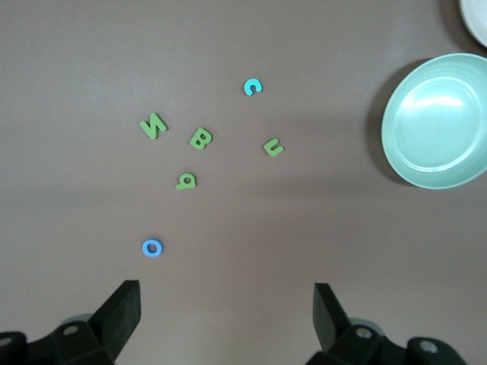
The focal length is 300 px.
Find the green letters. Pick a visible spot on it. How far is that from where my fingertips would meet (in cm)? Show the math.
Where the fingertips would meet: at (227, 297), depth ≈ 16.4 cm
Green letters: at (202, 138), depth ≈ 46.0 cm
Forward = object depth - fingertip depth = 46.0 - 16.4 = 29.6 cm
Right of the fingertips ≈ -5.8 cm
Down from the fingertips ≈ -13.6 cm
Distance = sqrt(forward^2 + right^2 + down^2) = sqrt(29.6^2 + (-5.8)^2 + (-13.6)^2) = 33.1 cm
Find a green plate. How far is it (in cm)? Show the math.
Location: (437, 121)
Opposite edges: (434, 58), (434, 188)
Span in the image = 188 - 58 = 130 px
Physical span ≈ 19.3 cm
Distance = focal length * physical span / span in the image = 300 * 19.3 / 130 = 44.5 cm
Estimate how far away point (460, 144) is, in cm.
46.5
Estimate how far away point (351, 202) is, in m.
0.49
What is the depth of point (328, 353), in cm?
8.9
